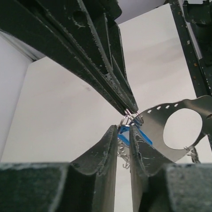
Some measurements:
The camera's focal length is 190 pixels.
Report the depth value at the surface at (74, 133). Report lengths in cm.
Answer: about 61.2 centimeters
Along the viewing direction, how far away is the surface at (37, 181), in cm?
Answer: about 3.3 centimeters
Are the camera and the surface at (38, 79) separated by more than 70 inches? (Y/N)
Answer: N
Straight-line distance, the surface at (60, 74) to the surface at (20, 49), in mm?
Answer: about 302 millimeters
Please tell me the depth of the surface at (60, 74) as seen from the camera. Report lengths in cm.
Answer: about 80.5 centimeters
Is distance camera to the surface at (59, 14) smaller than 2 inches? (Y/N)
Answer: N
